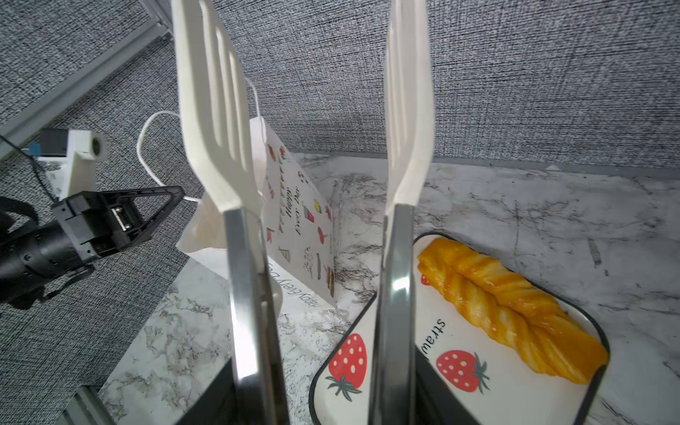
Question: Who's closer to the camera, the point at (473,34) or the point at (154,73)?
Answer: the point at (473,34)

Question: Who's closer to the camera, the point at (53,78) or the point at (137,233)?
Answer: the point at (137,233)

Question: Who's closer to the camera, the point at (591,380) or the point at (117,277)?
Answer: the point at (591,380)

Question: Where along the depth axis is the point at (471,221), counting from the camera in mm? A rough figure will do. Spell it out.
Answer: four hundred forty-nine millimetres

